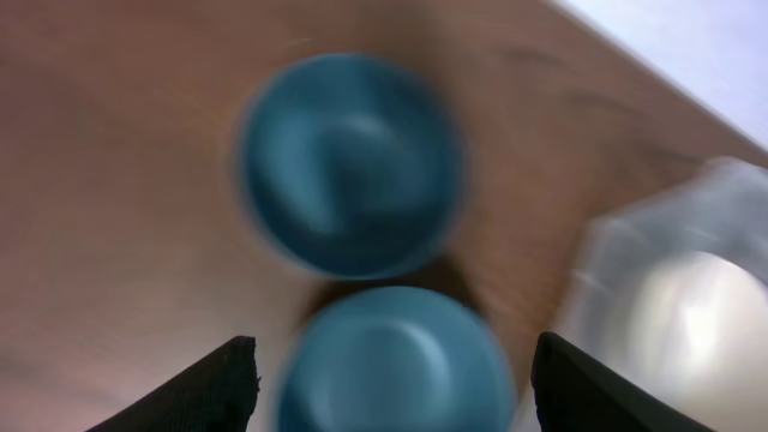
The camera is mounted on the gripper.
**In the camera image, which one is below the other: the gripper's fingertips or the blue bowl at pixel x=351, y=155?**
the gripper's fingertips

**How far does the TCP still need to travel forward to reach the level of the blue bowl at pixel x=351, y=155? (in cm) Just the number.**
26.2

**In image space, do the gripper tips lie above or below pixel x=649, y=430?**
above

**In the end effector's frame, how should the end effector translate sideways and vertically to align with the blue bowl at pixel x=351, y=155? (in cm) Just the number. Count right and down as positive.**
(-3.1, 3.1)

